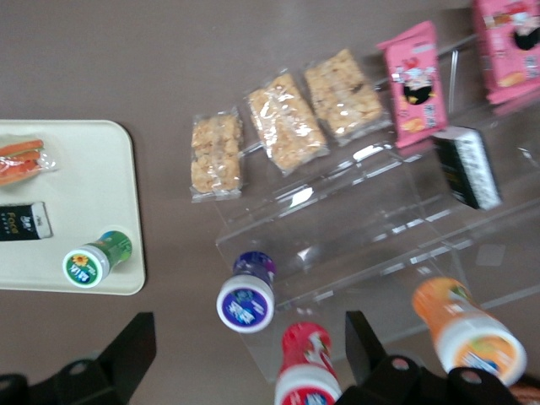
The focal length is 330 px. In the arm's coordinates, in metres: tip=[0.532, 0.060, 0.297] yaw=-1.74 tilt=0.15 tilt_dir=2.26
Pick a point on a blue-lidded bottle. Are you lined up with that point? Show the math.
Blue-lidded bottle: at (246, 296)
Spot straight below the gripper: (289, 188)
Error right in the picture: about -0.031 m
Error up in the picture: about -0.071 m
Picture right, in the arm's axes = (cos(yaw), sin(yaw)) = (cos(-1.74), sin(-1.74)) = (-0.168, -0.986)
Picture up, in the arm's axes = (-sin(yaw), cos(yaw)) = (0.986, -0.168)
Move = error right * picture right + error up * picture up = -0.031 * (-0.168, -0.986) + (-0.071) * (0.986, -0.168) = (-0.065, 0.042) m
Target = tip + move = (0.532, 0.060) + (-0.065, 0.042) = (0.467, 0.102) m
Length of the move = sqrt((-0.065)^2 + 0.042^2) = 0.077 m
Lined up (within 0.02 m)? 0.077 >= 0.02, so no
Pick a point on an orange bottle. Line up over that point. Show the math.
Orange bottle: at (467, 331)
Spot straight below the gripper: (289, 188)
Error right in the picture: about 0.144 m
Error up in the picture: about -0.063 m
Picture right, in the arm's axes = (cos(yaw), sin(yaw)) = (cos(-1.74), sin(-1.74)) = (-0.168, -0.986)
Picture up, in the arm's axes = (-sin(yaw), cos(yaw)) = (0.986, -0.168)
Move = error right * picture right + error up * picture up = 0.144 * (-0.168, -0.986) + (-0.063) * (0.986, -0.168) = (-0.086, -0.131) m
Target = tip + move = (0.532, 0.060) + (-0.086, -0.131) = (0.446, -0.071) m
Length of the move = sqrt((-0.086)^2 + (-0.131)^2) = 0.157 m
Lined up before the move (within 0.02 m)? 0.157 >= 0.02, so no
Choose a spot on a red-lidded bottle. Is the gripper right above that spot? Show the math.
Red-lidded bottle: at (307, 376)
Spot straight below the gripper: (289, 188)
Error right in the picture: about 0.026 m
Error up in the picture: about -0.110 m
Picture right, in the arm's axes = (cos(yaw), sin(yaw)) = (cos(-1.74), sin(-1.74)) = (-0.168, -0.986)
Picture up, in the arm's axes = (-sin(yaw), cos(yaw)) = (0.986, -0.168)
Move = error right * picture right + error up * picture up = 0.026 * (-0.168, -0.986) + (-0.110) * (0.986, -0.168) = (-0.113, -0.007) m
Target = tip + move = (0.532, 0.060) + (-0.113, -0.007) = (0.419, 0.053) m
Length of the move = sqrt((-0.113)^2 + (-0.007)^2) = 0.113 m
Lined up (within 0.02 m)? 0.113 >= 0.02, so no
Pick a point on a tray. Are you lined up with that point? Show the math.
Tray: at (76, 186)
Spot straight below the gripper: (289, 188)
Error right in the picture: about -0.316 m
Error up in the picture: about 0.004 m
Picture right, in the arm's axes = (cos(yaw), sin(yaw)) = (cos(-1.74), sin(-1.74)) = (-0.168, -0.986)
Picture up, in the arm's axes = (-sin(yaw), cos(yaw)) = (0.986, -0.168)
Move = error right * picture right + error up * picture up = -0.316 * (-0.168, -0.986) + 0.004 * (0.986, -0.168) = (0.057, 0.311) m
Target = tip + move = (0.532, 0.060) + (0.057, 0.311) = (0.589, 0.371) m
Length of the move = sqrt(0.057^2 + 0.311^2) = 0.316 m
Lined up (within 0.02 m)? 0.316 >= 0.02, so no
